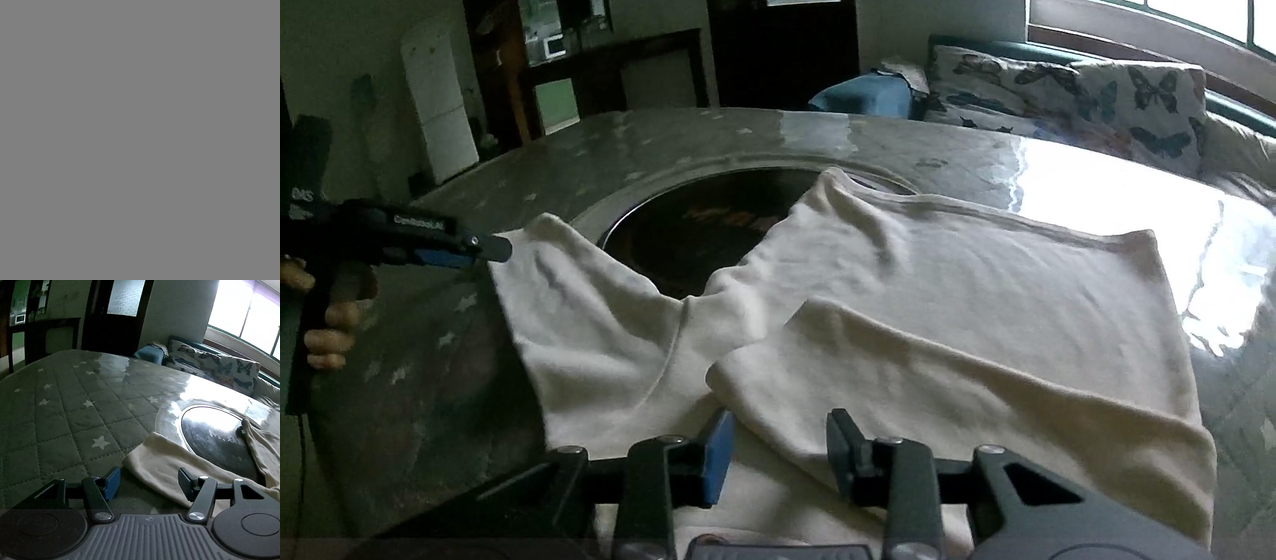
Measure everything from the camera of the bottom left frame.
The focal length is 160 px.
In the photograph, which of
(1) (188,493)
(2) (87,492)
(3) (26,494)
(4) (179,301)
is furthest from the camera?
(4) (179,301)

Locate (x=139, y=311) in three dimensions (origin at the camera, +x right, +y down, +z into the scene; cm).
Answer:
(-2.8, -138.0, 168.4)

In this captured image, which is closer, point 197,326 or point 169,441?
point 169,441

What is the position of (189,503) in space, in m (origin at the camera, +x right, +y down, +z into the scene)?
(0.050, 0.085, 0.143)

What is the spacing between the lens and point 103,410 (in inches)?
10.28

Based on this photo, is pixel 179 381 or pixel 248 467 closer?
pixel 248 467

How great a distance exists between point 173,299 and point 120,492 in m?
2.061

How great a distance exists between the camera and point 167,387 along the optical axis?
1.273 feet

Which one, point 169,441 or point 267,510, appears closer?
point 267,510

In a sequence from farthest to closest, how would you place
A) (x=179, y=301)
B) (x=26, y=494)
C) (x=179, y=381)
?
(x=179, y=301) → (x=179, y=381) → (x=26, y=494)

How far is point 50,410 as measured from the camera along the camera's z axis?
23.4 cm

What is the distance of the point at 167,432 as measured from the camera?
24.6 centimetres

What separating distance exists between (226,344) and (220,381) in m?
1.045

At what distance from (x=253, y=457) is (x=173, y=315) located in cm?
191.1

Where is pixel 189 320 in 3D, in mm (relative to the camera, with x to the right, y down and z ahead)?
(571, -1213, 1584)

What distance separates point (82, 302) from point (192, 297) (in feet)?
4.699

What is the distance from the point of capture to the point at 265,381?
4.950ft

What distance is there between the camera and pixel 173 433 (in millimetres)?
247

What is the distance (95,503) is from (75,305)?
250.2 centimetres

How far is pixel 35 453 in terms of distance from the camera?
0.163 meters

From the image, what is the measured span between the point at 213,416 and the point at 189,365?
4.655 feet

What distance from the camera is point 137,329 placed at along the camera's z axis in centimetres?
183.9

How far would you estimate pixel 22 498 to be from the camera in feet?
0.373
